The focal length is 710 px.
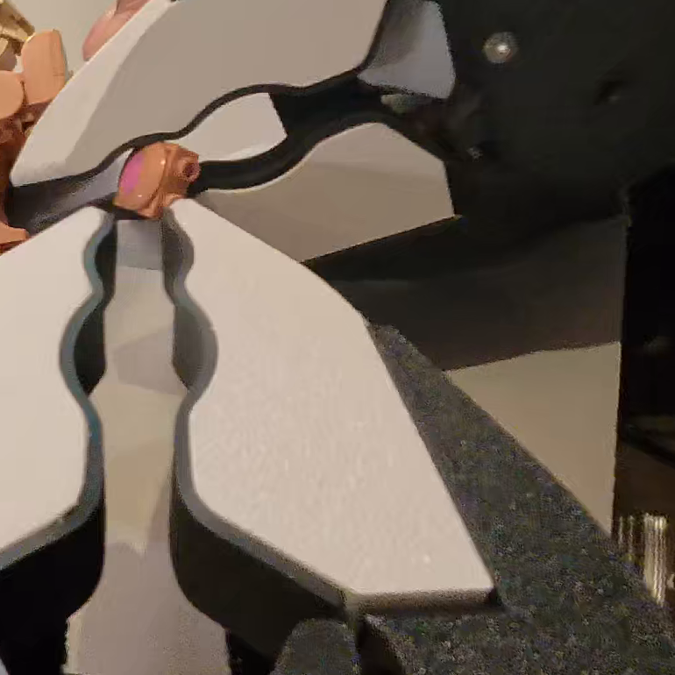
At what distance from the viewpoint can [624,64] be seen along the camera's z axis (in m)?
0.146

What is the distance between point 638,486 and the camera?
0.197 meters

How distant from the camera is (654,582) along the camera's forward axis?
18.8cm

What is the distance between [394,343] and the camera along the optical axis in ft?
0.324

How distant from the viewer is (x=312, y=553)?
0.071 m

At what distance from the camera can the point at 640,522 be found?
194 millimetres
